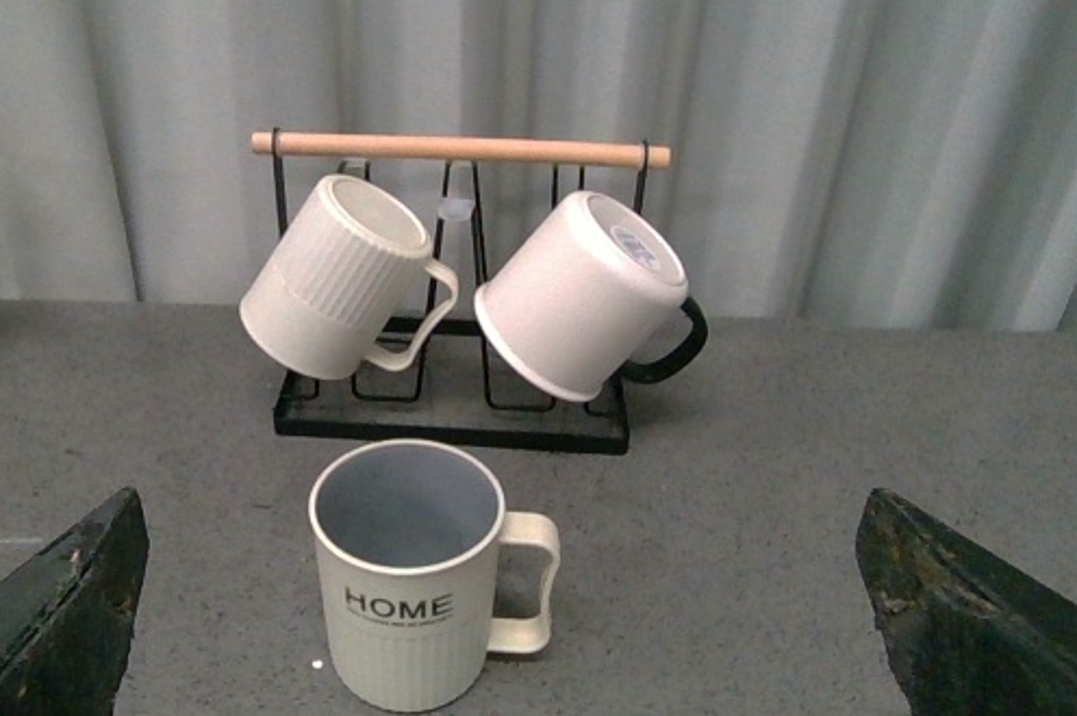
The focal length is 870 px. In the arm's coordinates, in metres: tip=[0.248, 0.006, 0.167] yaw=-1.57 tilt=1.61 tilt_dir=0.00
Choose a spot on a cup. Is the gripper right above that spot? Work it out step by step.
Cup: at (409, 578)
Where the gripper would land: below the picture
Error right in the picture ≈ -0.015 m
Error up in the picture ≈ 0.173 m
Picture right, in the arm's axes = (cos(yaw), sin(yaw)) = (cos(-1.57), sin(-1.57)) = (0.001, -1.000)
Picture up, in the arm's axes = (-sin(yaw), cos(yaw)) = (1.000, 0.001)
Move = error right × picture right + error up × picture up = -0.015 × (0.001, -1.000) + 0.173 × (1.000, 0.001) = (0.173, 0.015) m
New position = tip + move = (0.248, 0.006) + (0.173, 0.015) = (0.421, 0.021) m
Length of the move = √(0.173² + 0.015²) = 0.174 m
Lined up (within 0.02 m)? 0.174 ≥ 0.02, so no
